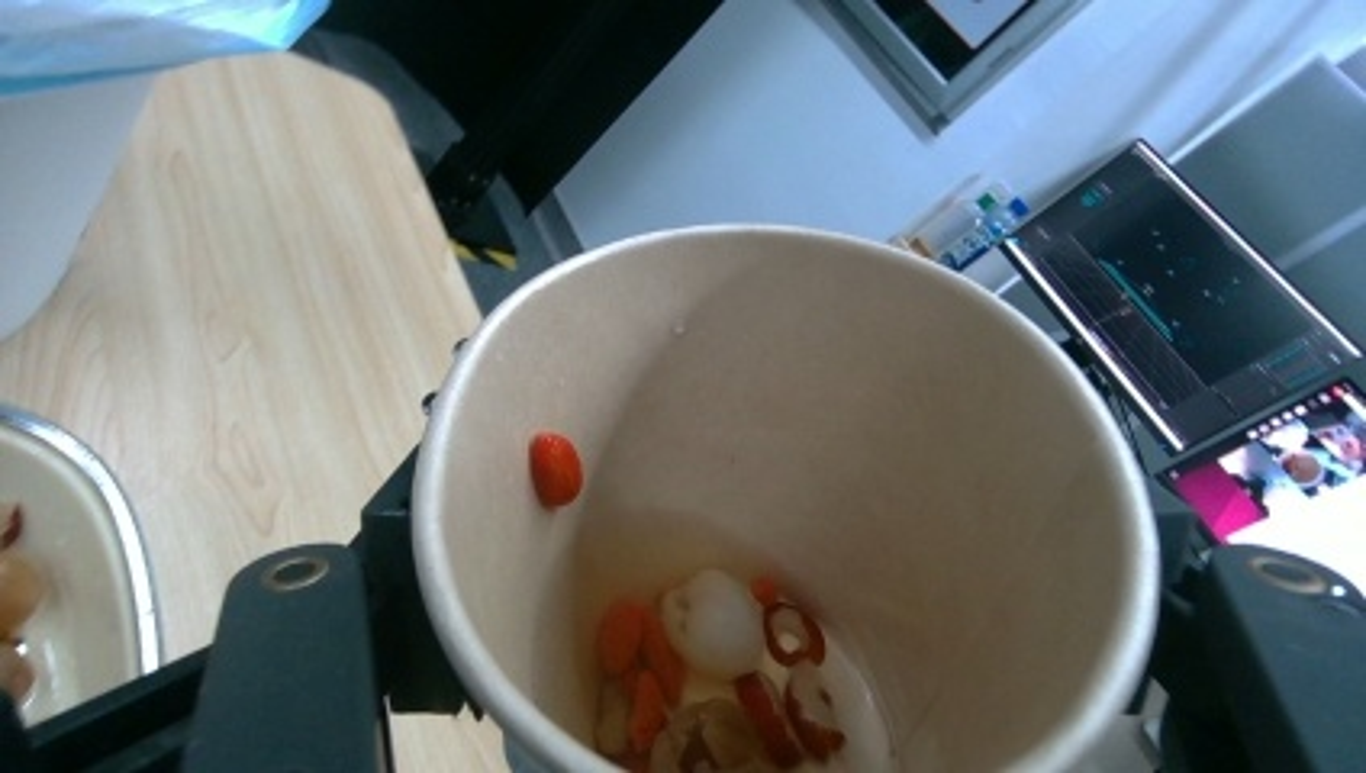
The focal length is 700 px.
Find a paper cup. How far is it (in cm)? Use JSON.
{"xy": [903, 400], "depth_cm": 10.3}
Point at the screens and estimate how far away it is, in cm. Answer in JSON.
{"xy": [1196, 307], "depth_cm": 145.8}
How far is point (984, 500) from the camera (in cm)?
9.2
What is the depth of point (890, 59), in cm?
138.7
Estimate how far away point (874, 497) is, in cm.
11.5
